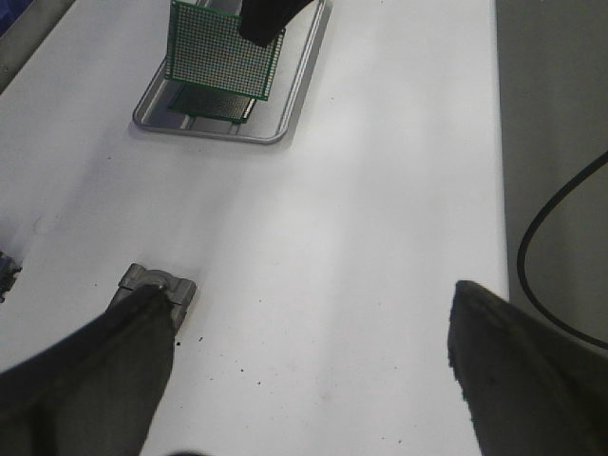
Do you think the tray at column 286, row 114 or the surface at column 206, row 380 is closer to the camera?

surface at column 206, row 380

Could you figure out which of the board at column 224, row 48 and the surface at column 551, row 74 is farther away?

surface at column 551, row 74

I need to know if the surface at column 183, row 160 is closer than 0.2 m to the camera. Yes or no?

No

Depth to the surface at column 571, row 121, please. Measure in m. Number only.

1.269

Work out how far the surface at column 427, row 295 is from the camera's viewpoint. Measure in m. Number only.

0.321

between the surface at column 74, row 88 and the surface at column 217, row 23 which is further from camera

surface at column 74, row 88

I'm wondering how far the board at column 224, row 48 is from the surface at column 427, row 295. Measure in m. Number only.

0.248

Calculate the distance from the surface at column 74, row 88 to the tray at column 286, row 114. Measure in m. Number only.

0.224

